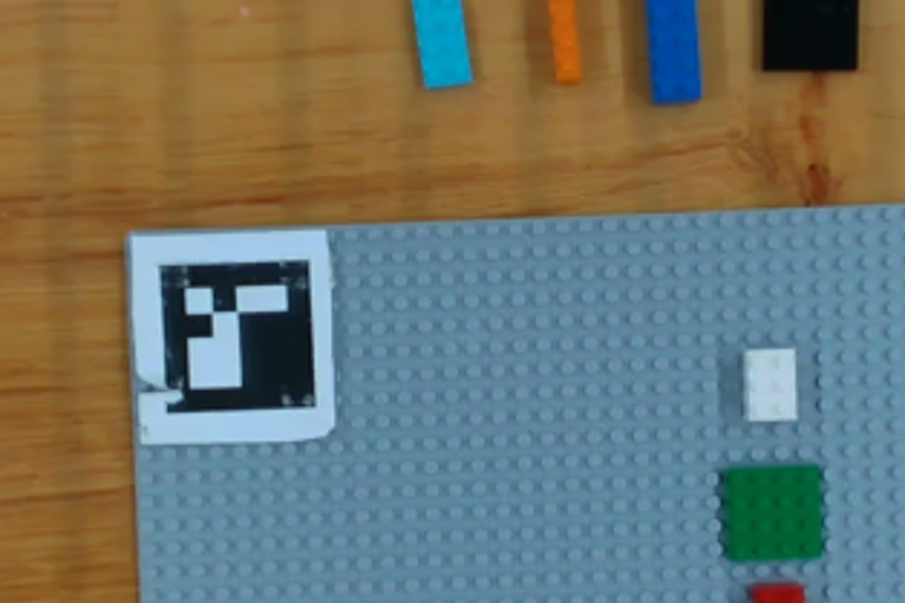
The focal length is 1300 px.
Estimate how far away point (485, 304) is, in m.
0.442
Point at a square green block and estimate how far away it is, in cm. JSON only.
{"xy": [768, 491], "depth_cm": 44.2}
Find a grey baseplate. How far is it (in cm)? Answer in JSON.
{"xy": [453, 564], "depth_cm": 44.3}
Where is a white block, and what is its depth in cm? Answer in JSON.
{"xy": [768, 362], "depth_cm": 43.5}
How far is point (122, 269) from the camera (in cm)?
44.2
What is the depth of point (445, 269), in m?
0.442
